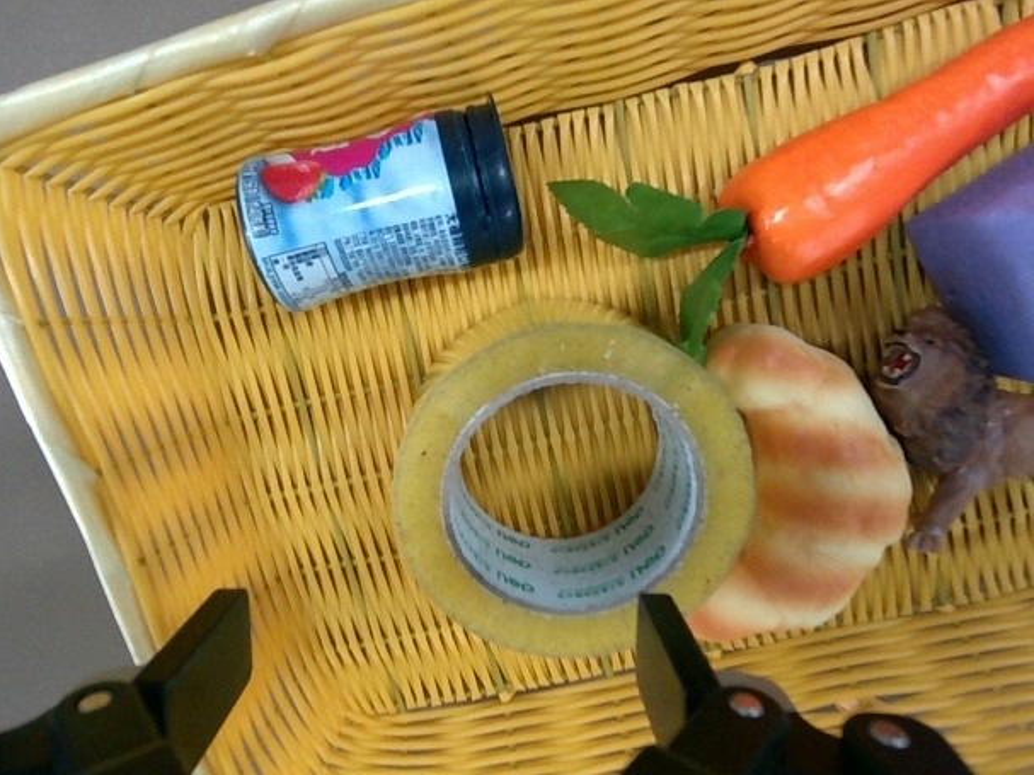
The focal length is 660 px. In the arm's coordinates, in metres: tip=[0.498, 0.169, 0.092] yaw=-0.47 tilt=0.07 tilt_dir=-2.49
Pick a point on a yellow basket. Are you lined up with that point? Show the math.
Yellow basket: pixel (218, 430)
Where the gripper would land: (462, 528)
Error right in the image ≈ -0.093 m
Error up in the image ≈ 0.022 m
Image right, in the arm's axes = (cos(yaw), sin(yaw)) = (cos(-0.47), sin(-0.47)) = (0.892, -0.453)
Image up, in the arm's axes = (-sin(yaw), cos(yaw)) = (0.453, 0.892)
Move = error right · image right + error up · image up = -0.093 · (0.892, -0.453) + 0.022 · (0.453, 0.892) = (-0.073, 0.062) m
New position = tip + move = (0.498, 0.169) + (-0.073, 0.062) = (0.425, 0.231) m
Length of the move = √((-0.073)² + 0.062²) = 0.096 m
Lined up (within 0.02 m)? 0.096 ≥ 0.02, so no
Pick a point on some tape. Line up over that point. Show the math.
Tape: pixel (532, 595)
Where the gripper would land: (462, 528)
Error right in the image ≈ 0.022 m
Error up in the image ≈ -0.026 m
Image right, in the arm's axes = (cos(yaw), sin(yaw)) = (cos(-0.47), sin(-0.47)) = (0.892, -0.453)
Image up, in the arm's axes = (-sin(yaw), cos(yaw)) = (0.453, 0.892)
Move = error right · image right + error up · image up = 0.022 · (0.892, -0.453) + (-0.026) · (0.453, 0.892) = (0.008, -0.033) m
New position = tip + move = (0.498, 0.169) + (0.008, -0.033) = (0.506, 0.136) m
Length of the move = √(0.008² + (-0.033)²) = 0.034 m
Lined up to begin with (within 0.02 m)? 0.034 ≥ 0.02, so no
